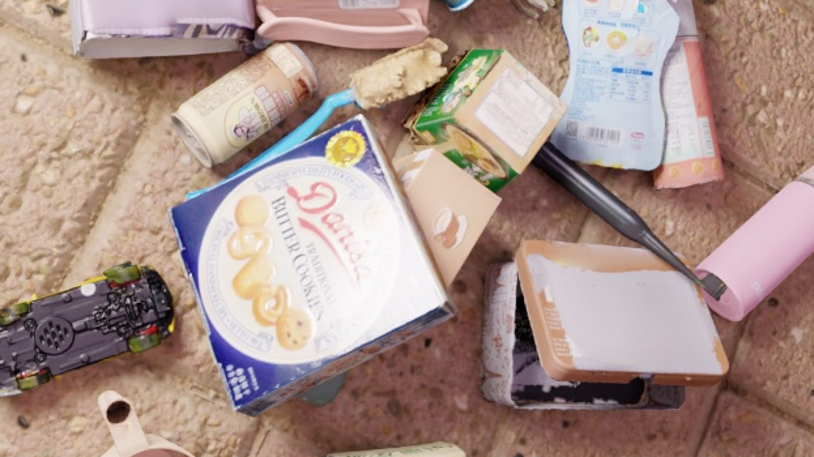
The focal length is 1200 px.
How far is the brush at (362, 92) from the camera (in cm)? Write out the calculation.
Opposite edges: (221, 182), (441, 79)
Real span parallel to the image plane ≈ 20.8 cm
Span in pixels = √((441 - 221)² + (182 - 79)²) = 243 px
Depth = focal length × real span / span in pixels = 1200 × 20.8 / 243 = 102.7 cm
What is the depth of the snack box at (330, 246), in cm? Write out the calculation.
Opposite edges: (201, 317), (413, 214)
Real span parallel to the image plane ≈ 18.5 cm
Span in pixels = √((413 - 201)² + (317 - 214)²) = 236 px
Depth = focal length × real span / span in pixels = 1200 × 18.5 / 236 = 94.1 cm
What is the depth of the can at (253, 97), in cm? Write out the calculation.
Opposite edges: (185, 146), (309, 58)
Real span parallel to the image plane ≈ 12.7 cm
Span in pixels = √((309 - 185)² + (146 - 58)²) = 152 px
Depth = focal length × real span / span in pixels = 1200 × 12.7 / 152 = 100.3 cm
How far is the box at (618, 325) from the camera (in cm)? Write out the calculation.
Opposite edges: (481, 352), (725, 352)
Real span parallel to the image plane ≈ 21.4 cm
Span in pixels = 725 - 481 = 244 px
Depth = focal length × real span / span in pixels = 1200 × 21.4 / 244 = 105.2 cm
